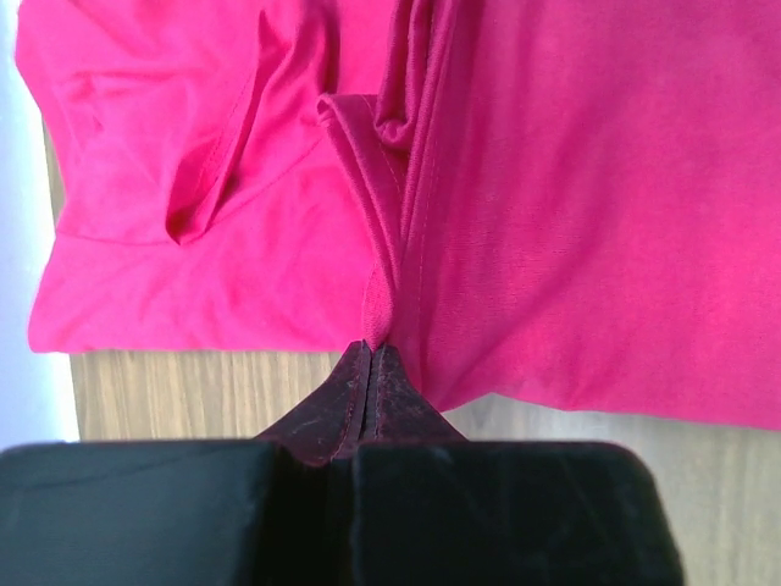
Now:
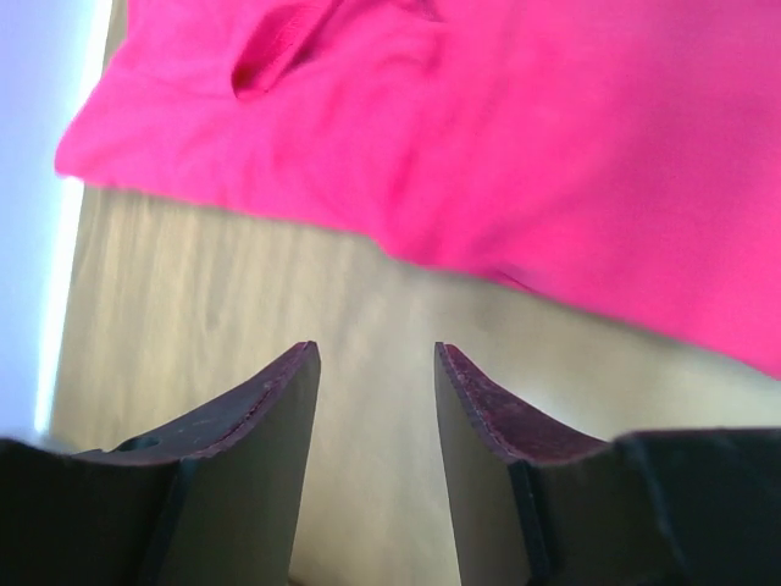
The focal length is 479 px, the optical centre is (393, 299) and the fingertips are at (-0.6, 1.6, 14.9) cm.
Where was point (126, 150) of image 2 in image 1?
[91, 315]
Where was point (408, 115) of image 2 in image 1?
[347, 228]
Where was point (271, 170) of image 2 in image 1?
[230, 307]
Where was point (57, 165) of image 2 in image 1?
[32, 343]
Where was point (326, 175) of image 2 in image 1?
[284, 301]
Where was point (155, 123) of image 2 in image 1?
[110, 283]
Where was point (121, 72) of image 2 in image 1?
[67, 241]
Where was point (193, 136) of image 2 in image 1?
[149, 287]
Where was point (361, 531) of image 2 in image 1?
out of view
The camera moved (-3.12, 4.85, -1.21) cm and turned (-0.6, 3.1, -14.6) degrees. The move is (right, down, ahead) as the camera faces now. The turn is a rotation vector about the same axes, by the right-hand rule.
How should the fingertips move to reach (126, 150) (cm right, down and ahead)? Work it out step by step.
Match in image 1: (91, 315)
Lens distortion: small
Without the rotation = (91, 315) rotated by (0.6, -3.1, 14.6) degrees = (60, 228)
Shift in y = 228 − 150 = 78 px
Pixels from centre = 228 − 299 = -71 px
Depth = (focal length × move down − pixels from centre × move ahead) ÷ shift = (479 × 4.85 − (-71) × (-1.21)) ÷ 78 = (2323.15 − 85.91) ÷ 78 = 2237.24 ÷ 78 = 28.7 cm
Right of the camera ≈ -16.3 cm
Down from the camera ≈ -9.0 cm
From the fingertips = (right, down, depth) − fingertips = (-16.3, -9.0, 28.7) − (-0.6, 1.6, 14.9) = (-15.7, -10.6, 13.8) cm
Between the fingers? no
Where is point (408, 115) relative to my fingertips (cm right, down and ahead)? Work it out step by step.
Match in image 1: (347, 228)
Lens distortion: small
Without the rotation = (347, 228) rotated by (0.6, -3.1, 14.6) degrees = (341, 210)
Shift in y = 210 − 115 = 95 px
Pixels from centre = 210 − 299 = -89 px
Depth = (focal length × move down − pixels from centre × move ahead) ÷ shift = (479 × 4.85 − (-89) × (-1.21)) ÷ 95 = (2323.15 − 107.69) ÷ 95 = 2215.46 ÷ 95 = 23.3 cm
Right of the camera = (x − centre x) × depth ÷ focal length = (408 − 393) × 23.3 ÷ 479 = 0.7 cm
Down from the camera = (y − centre y) × depth ÷ focal length = (115 − 299) × 23.3 ÷ 479 = -9.0 cm
From the fingertips = (right, down, depth) − fingertips = (0.7, -9.0, 23.3) − (-0.6, 1.6, 14.9) = (1.3, -10.6, 8.4) cm
Between the fingers? no
